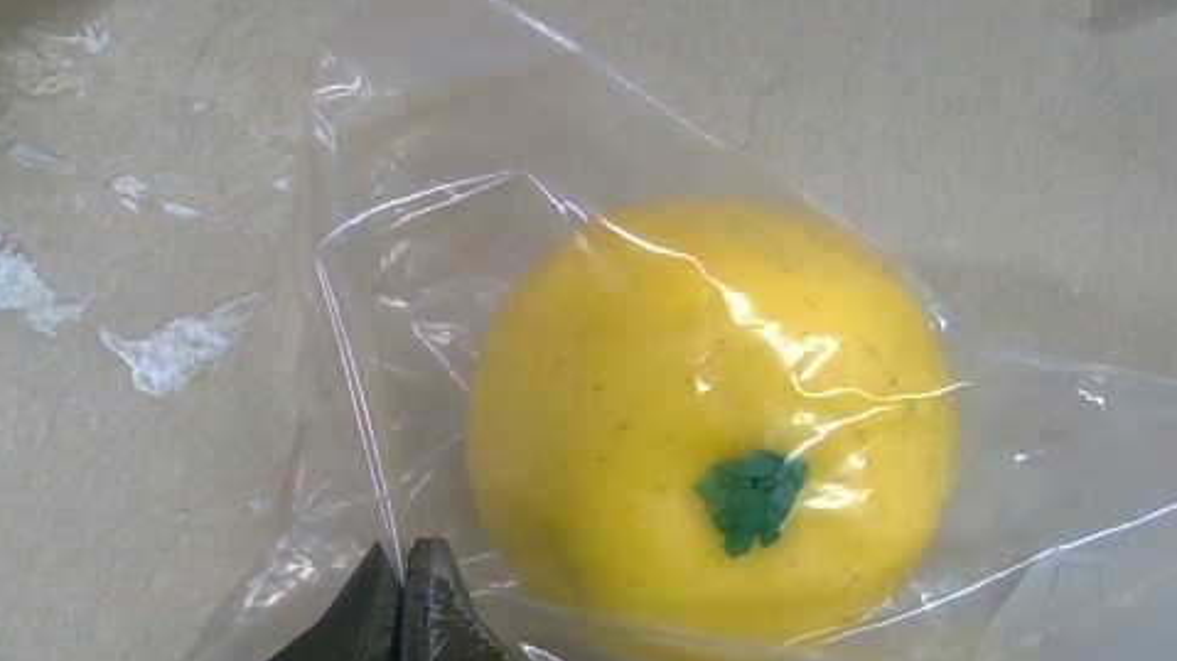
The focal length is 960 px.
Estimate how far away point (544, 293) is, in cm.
14.8
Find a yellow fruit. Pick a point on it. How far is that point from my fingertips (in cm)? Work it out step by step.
Where the fingertips would meet: at (409, 560), depth: about 14.8 cm
Yellow fruit: at (713, 433), depth: about 13.6 cm
Ahead = object depth - fingertip depth = 13.6 - 14.8 = -1.2 cm
Right of the fingertips: about 4.4 cm
Down from the fingertips: about -2.0 cm
Distance = sqrt(ahead^2 + right^2 + down^2) = sqrt((-1.2)^2 + 4.4^2 + (-2.0)^2) = 5.0 cm
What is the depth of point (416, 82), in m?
0.200
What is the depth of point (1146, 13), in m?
0.240
